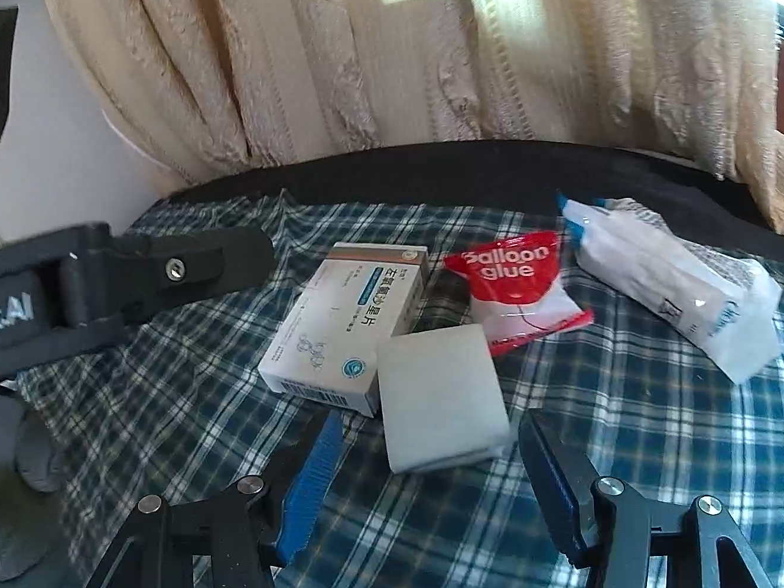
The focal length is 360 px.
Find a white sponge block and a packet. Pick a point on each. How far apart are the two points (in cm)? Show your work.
White sponge block: at (442, 396), depth ~ 12.9 cm
Packet: at (520, 303), depth ~ 16.5 cm
Gap in the image plane ~ 5.2 cm
Depth gap = 16.5 - 12.9 = 3.6 cm
Distance = sqrt(gap in the image plane**2 + depth gap**2) = sqrt(5.2**2 + 3.6**2) = 6.3 cm
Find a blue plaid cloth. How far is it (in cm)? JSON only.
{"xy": [438, 578], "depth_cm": 11.3}
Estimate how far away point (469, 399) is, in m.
0.125
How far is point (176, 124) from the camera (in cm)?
34.1
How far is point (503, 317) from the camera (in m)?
0.163
